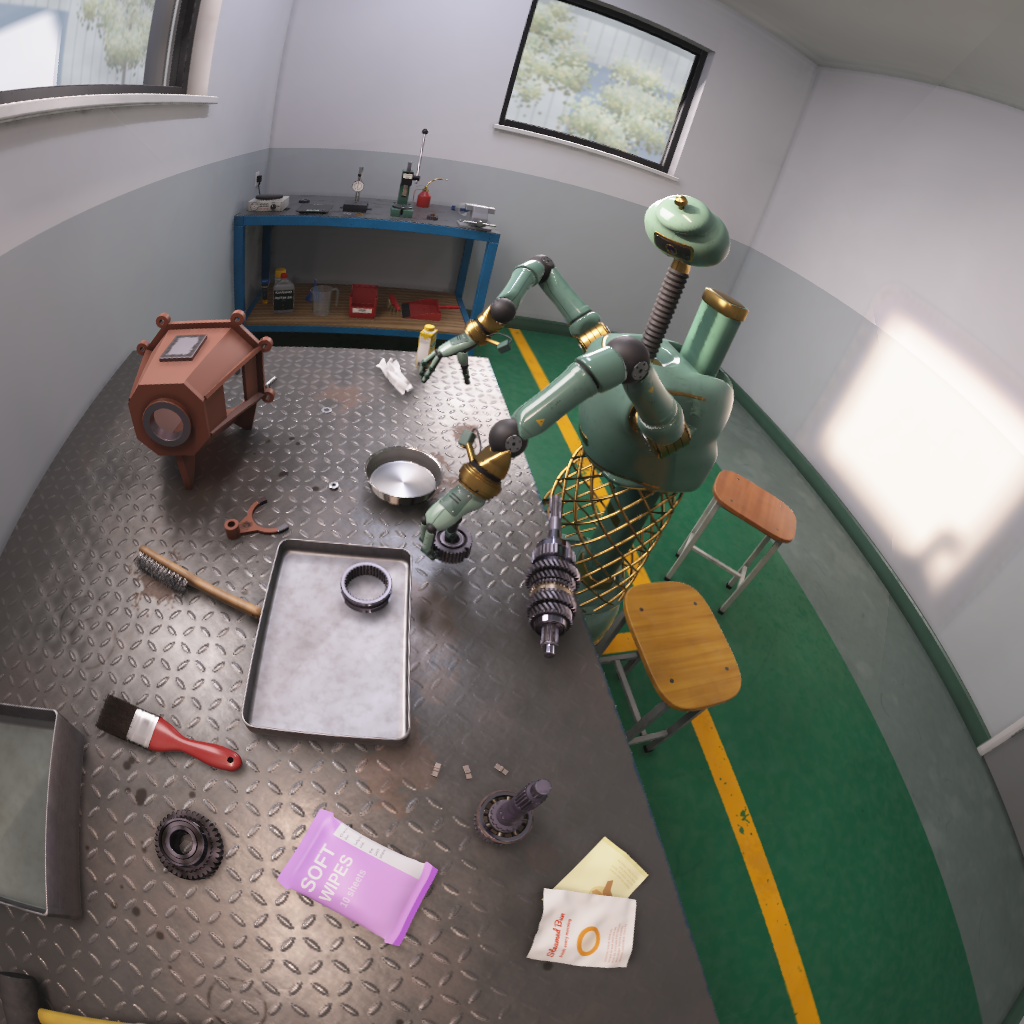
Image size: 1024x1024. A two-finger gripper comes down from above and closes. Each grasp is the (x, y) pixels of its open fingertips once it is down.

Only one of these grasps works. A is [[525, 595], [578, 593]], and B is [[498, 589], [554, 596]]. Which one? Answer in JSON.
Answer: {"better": "A", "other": "finger_hits_object"}

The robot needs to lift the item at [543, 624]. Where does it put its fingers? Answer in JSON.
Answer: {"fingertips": [[523, 591], [578, 598]]}

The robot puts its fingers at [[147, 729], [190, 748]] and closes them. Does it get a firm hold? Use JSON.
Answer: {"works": false, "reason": "too_narrow"}

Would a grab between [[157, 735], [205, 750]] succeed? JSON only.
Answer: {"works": false, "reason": "too_narrow"}

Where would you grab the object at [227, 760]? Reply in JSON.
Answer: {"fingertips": [[160, 762], [176, 716]]}

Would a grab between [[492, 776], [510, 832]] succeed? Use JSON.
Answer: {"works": false, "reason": "misses"}

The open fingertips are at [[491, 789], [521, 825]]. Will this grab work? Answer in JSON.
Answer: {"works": false, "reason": "misses"}

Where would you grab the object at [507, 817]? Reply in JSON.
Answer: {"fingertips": [[517, 778], [548, 812]]}

